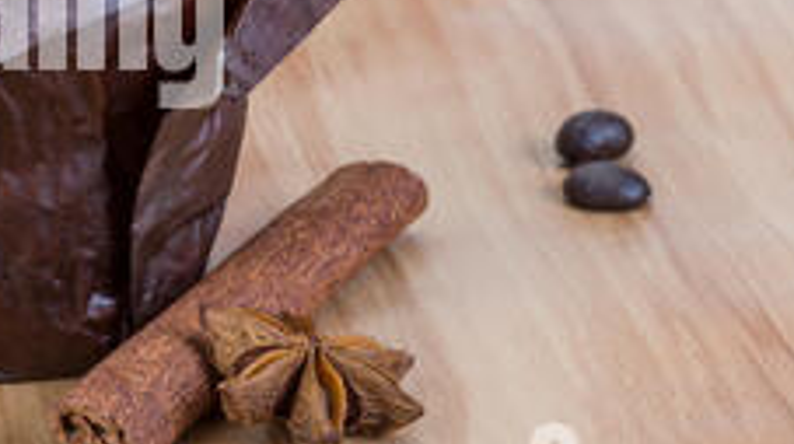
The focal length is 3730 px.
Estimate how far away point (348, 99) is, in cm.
52.7
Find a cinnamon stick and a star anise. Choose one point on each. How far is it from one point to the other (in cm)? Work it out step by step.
Cinnamon stick: at (243, 281), depth ≈ 47.2 cm
Star anise: at (306, 379), depth ≈ 45.0 cm
Offset across the image ≈ 1.2 cm
Depth offset = 47.2 − 45.0 = 2.2 cm
Straight-line distance = √(offset across the image² + depth offset²) = √(1.2² + 2.2²) = 2.5 cm
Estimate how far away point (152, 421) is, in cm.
44.7
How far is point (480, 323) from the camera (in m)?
0.476
